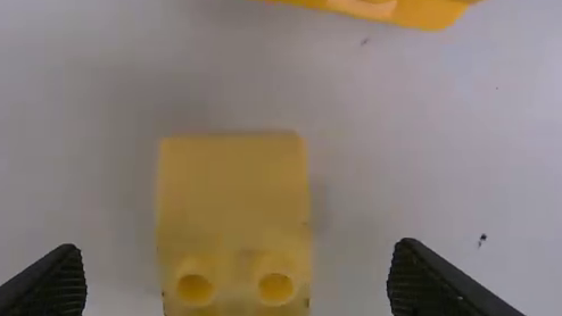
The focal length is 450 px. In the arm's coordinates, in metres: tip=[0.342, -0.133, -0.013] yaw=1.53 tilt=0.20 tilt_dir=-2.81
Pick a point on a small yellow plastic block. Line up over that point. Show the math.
Small yellow plastic block: at (232, 202)
Going straight down, the gripper lands at: (238, 266)
Gap right in the image ~ 0.000 m
Gap up in the image ~ 0.019 m
Image right, in the arm's axes = (cos(yaw), sin(yaw)) = (cos(1.53), sin(1.53)) = (0.041, 0.999)
Image up, in the arm's axes = (-sin(yaw), cos(yaw)) = (-0.999, 0.041)
Move = gap right * image right + gap up * image up = 0.000 * (0.041, 0.999) + 0.019 * (-0.999, 0.041) = (-0.019, 0.001) m
Goal = tip + move = (0.342, -0.133) + (-0.019, 0.001) = (0.323, -0.132) m
Length of the move = sqrt((-0.019)**2 + 0.001**2) = 0.019 m
Already lined up (within 0.02 m)? 0.019 < 0.02, so yes
